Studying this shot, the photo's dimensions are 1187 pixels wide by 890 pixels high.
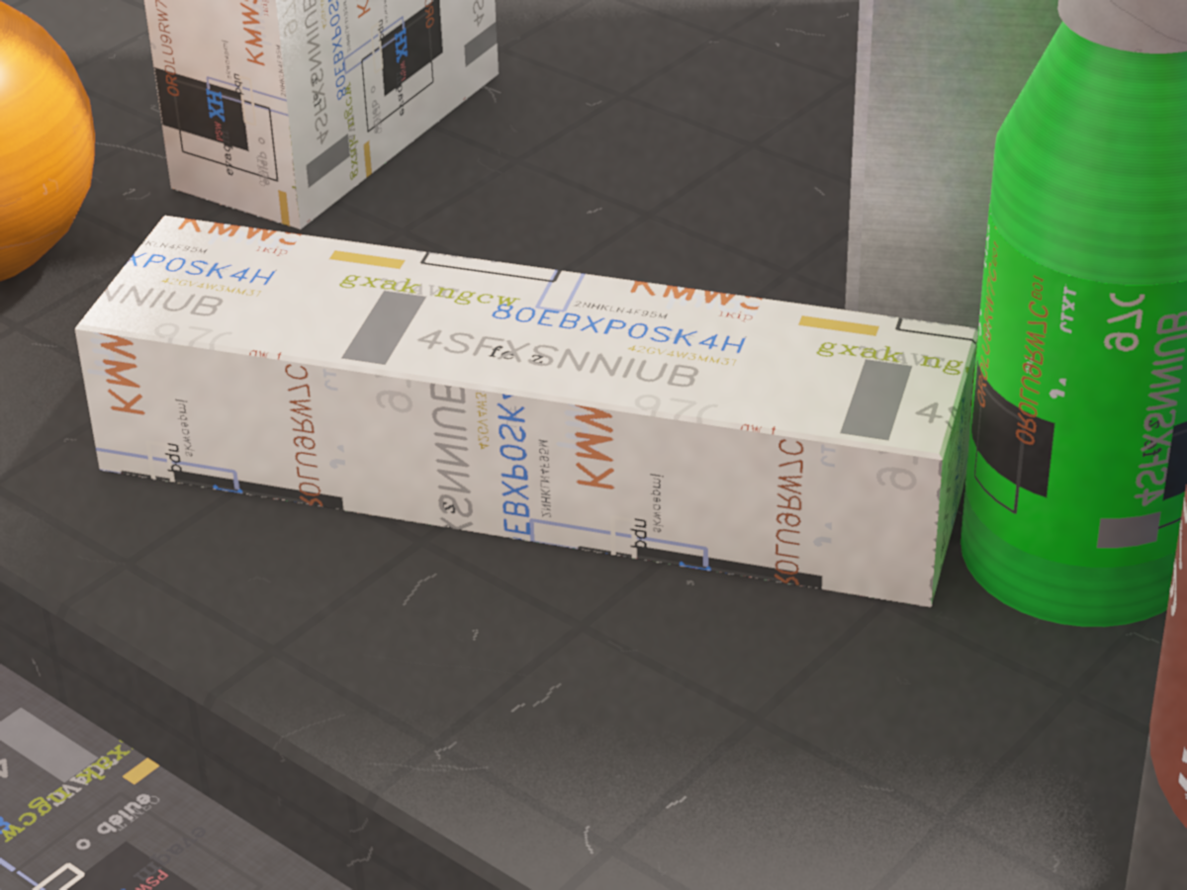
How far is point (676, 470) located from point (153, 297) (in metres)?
0.116

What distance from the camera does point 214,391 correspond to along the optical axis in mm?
509

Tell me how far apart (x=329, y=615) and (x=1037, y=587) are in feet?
0.454

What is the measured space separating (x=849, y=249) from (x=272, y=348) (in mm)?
123

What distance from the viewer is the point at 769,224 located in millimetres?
606

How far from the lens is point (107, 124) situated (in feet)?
2.139

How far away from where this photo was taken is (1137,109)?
426 mm

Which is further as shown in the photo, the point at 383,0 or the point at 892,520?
the point at 383,0

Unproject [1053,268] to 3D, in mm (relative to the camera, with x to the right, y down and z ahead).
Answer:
(81, -31, 442)

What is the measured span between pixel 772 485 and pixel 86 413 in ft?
0.527

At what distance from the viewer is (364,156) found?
62.2cm

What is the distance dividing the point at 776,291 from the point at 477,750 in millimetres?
165

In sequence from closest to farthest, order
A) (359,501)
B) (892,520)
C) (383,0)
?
1. (892,520)
2. (359,501)
3. (383,0)

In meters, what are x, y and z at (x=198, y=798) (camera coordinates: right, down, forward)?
(-0.251, 0.225, 1.589)

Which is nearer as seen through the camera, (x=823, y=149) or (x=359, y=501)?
(x=359, y=501)

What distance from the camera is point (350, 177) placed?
24.39 inches

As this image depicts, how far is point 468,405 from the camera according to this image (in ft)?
1.617

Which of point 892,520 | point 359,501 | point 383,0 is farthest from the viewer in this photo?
point 383,0

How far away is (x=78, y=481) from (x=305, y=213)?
10.7 centimetres

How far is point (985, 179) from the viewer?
509mm

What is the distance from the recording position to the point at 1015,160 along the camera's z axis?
0.442 meters

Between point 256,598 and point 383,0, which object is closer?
point 256,598

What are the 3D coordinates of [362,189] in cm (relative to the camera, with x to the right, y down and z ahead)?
(-5.8, -6.4, 62.3)
